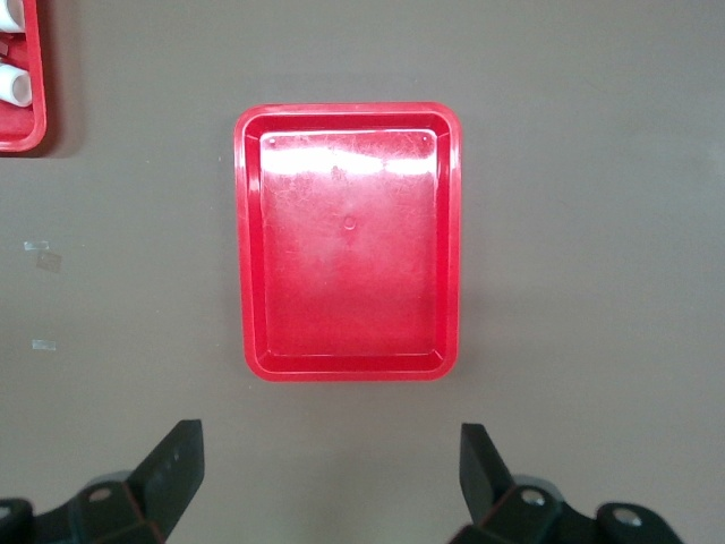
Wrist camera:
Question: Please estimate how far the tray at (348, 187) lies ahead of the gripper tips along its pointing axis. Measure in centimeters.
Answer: ~39.6 cm

